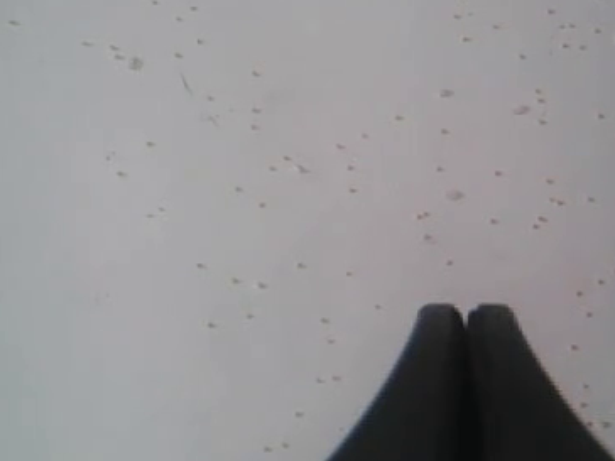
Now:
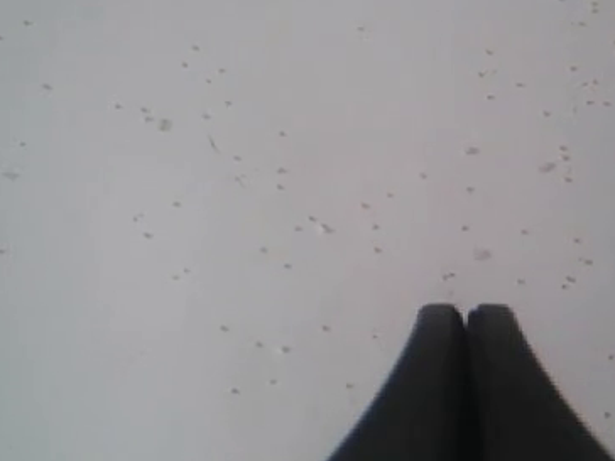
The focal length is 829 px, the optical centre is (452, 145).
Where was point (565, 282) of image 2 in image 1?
[537, 223]
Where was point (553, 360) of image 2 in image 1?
[524, 298]
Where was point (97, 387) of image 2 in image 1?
[74, 323]
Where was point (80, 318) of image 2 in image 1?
[55, 256]
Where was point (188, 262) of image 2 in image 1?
[163, 202]
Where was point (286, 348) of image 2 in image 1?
[262, 286]
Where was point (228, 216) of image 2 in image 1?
[203, 157]
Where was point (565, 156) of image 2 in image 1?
[540, 99]
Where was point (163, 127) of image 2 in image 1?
[133, 66]
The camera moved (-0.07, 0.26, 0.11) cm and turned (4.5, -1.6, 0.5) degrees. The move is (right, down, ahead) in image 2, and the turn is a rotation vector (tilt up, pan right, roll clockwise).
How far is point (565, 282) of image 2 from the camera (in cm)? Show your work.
Match in image 1: (537, 223)
Lens distortion: small
Without the rotation = (537, 223) rotated by (-4.5, 1.6, -0.5) degrees = (562, 289)
Disparity in y = 289 − 282 = 7 px, too small to triangulate
Estimated depth ≈ 29.8 cm
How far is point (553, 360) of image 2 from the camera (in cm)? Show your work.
Match in image 1: (524, 298)
Lens distortion: small
Without the rotation = (524, 298) rotated by (-4.5, 1.6, -0.5) degrees = (551, 366)
Disparity in y = 366 − 360 = 6 px, too small to triangulate
Estimated depth ≈ 29.4 cm
